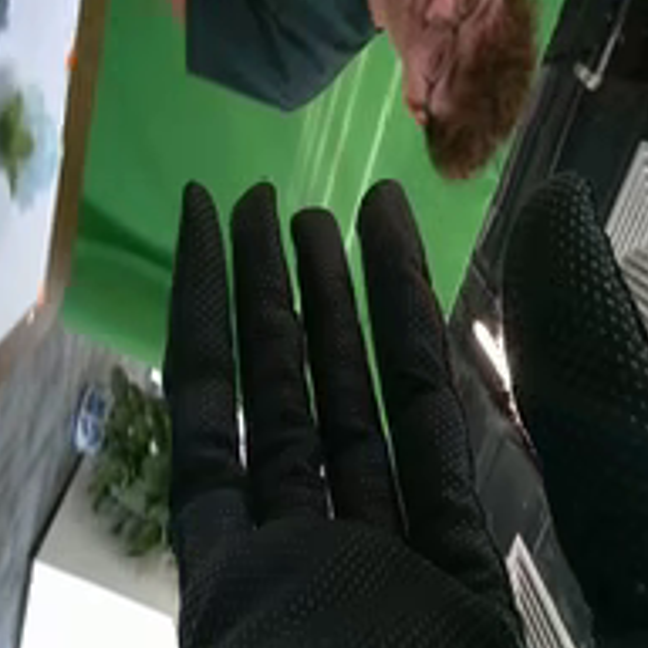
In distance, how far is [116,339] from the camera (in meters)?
1.32

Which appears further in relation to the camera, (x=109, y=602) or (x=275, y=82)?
(x=109, y=602)

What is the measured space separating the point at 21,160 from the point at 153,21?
39.67 inches

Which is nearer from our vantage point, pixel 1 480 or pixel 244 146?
pixel 244 146

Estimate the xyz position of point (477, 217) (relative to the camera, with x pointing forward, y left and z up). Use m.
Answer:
(1.462, -0.597, 0.232)

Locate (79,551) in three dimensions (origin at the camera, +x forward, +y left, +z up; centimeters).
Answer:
(244.2, 155.2, -81.6)

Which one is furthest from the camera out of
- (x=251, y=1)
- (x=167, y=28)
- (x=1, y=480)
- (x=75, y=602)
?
(x=75, y=602)

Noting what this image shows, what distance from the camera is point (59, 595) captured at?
2363 millimetres

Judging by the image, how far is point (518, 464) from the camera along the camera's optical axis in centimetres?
205.5

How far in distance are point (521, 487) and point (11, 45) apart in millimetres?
2224

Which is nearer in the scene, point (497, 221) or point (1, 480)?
point (1, 480)

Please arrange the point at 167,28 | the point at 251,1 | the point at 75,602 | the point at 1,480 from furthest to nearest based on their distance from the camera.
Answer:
the point at 75,602 > the point at 1,480 > the point at 167,28 > the point at 251,1

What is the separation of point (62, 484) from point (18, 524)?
48.2 centimetres

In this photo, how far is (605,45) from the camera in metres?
2.38

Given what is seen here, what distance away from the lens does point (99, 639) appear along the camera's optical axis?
2447 mm

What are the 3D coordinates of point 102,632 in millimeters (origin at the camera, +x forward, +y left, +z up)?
(2444, 1410, -1111)

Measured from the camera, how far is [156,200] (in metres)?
1.25

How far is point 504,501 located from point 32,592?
2809mm

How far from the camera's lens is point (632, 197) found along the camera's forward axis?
207.2cm

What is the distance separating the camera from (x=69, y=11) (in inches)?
13.09

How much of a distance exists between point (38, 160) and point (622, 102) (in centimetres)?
288.3

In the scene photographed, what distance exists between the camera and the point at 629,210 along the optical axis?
2.07m

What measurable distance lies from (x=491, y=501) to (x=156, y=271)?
1.89 meters
